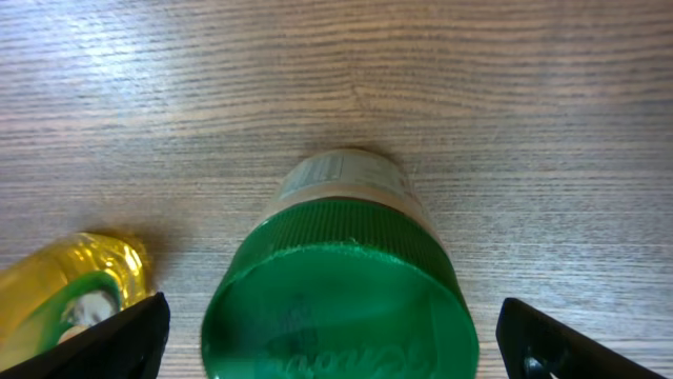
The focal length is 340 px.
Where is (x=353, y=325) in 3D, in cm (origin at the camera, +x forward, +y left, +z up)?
(7.7, -0.5, -3.1)

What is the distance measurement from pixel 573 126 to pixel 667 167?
44mm

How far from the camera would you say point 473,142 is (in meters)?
0.143

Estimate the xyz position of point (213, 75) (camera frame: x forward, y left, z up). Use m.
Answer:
(0.141, 0.049, 0.047)

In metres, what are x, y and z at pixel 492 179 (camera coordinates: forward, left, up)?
(0.148, -0.070, 0.004)

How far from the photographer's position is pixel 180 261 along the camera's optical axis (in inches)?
6.85

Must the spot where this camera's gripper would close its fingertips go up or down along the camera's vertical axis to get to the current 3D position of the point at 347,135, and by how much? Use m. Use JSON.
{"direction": "up", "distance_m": 0.058}

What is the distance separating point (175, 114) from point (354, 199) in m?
0.100

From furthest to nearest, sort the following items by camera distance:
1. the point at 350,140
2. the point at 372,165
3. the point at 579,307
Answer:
the point at 579,307, the point at 350,140, the point at 372,165

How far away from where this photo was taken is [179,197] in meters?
0.161

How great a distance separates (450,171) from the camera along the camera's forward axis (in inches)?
5.83

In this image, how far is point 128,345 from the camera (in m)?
0.077

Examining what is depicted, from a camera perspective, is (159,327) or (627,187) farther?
(627,187)

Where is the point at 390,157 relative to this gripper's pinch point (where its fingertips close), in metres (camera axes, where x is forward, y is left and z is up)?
(0.053, -0.025, 0.049)

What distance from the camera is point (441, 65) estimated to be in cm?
13.4

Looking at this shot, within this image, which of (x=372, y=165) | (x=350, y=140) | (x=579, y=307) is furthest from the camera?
(x=579, y=307)

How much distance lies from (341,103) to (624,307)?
0.170 metres

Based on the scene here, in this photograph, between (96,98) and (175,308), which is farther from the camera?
(175,308)

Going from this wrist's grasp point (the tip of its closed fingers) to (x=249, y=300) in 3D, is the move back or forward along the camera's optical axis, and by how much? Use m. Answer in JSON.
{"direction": "back", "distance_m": 0.019}

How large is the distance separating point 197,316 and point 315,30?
0.157 meters

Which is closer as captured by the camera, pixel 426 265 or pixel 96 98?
pixel 426 265

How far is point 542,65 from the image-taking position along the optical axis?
131mm

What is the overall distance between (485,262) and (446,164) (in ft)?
0.176

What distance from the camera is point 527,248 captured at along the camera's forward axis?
15.8 cm

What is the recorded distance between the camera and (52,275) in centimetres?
13.7

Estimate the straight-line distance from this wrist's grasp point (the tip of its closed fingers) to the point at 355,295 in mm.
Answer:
24
